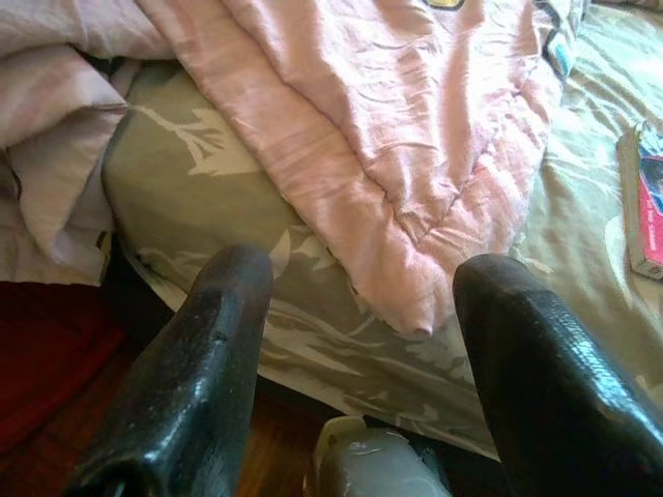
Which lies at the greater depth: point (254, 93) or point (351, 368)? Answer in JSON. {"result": "point (351, 368)"}
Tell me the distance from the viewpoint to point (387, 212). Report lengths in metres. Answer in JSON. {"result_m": 0.261}
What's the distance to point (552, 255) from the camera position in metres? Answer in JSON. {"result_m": 0.286}
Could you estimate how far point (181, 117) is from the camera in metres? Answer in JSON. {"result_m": 0.289}
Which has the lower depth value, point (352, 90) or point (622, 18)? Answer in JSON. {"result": "point (352, 90)"}
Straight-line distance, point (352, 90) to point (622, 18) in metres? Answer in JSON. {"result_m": 0.434}
